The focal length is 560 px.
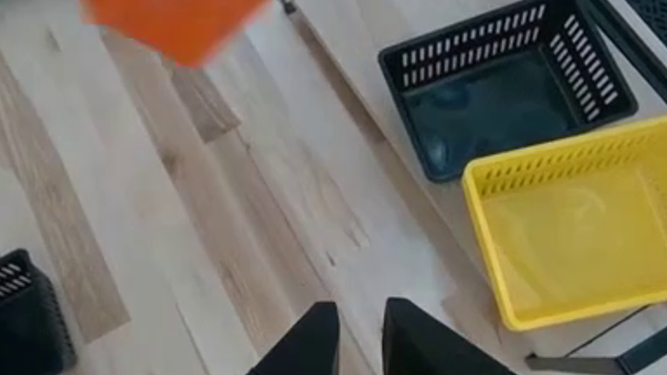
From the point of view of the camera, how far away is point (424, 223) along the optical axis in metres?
0.490

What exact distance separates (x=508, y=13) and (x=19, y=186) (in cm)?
47.2

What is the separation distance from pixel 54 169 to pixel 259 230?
0.720 feet

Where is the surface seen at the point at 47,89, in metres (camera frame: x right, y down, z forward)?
(-0.296, -0.101, 0.572)

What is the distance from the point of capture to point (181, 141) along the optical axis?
53.8 centimetres

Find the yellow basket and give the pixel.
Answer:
(608, 224)

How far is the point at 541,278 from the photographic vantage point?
0.410 metres

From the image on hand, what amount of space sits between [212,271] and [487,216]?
0.785ft

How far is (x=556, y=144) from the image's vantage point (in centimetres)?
38.3

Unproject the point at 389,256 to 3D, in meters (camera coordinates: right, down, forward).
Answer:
(0.048, 0.060, 0.484)

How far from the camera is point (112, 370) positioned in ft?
1.552

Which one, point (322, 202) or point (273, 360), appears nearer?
point (273, 360)

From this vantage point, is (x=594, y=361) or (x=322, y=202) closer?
(x=594, y=361)

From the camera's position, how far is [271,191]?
513 mm

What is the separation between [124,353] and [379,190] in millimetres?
268

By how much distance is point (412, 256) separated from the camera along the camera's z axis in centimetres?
48.2

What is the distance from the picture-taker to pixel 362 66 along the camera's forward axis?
49.8cm
